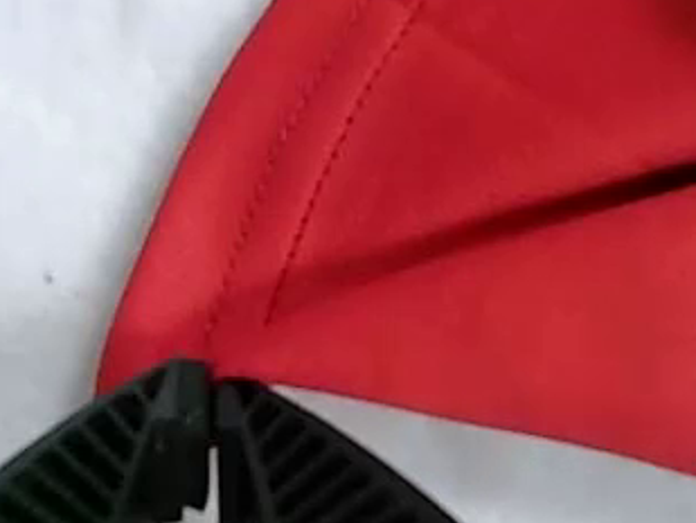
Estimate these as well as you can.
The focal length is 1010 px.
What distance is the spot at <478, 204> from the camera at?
138 millimeters
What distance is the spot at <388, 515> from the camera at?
101 millimeters
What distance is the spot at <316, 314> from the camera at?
136 millimeters
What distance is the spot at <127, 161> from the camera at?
146 millimeters
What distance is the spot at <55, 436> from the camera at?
108 millimeters
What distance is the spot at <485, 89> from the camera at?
141 millimeters
